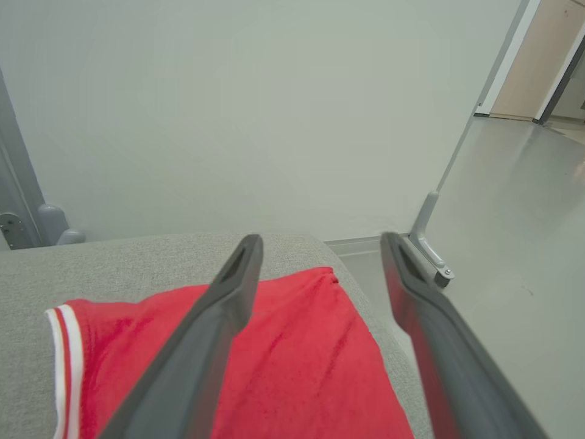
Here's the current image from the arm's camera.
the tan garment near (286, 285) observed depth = tan garment not visible
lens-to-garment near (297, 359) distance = 226mm
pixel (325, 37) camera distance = 586mm
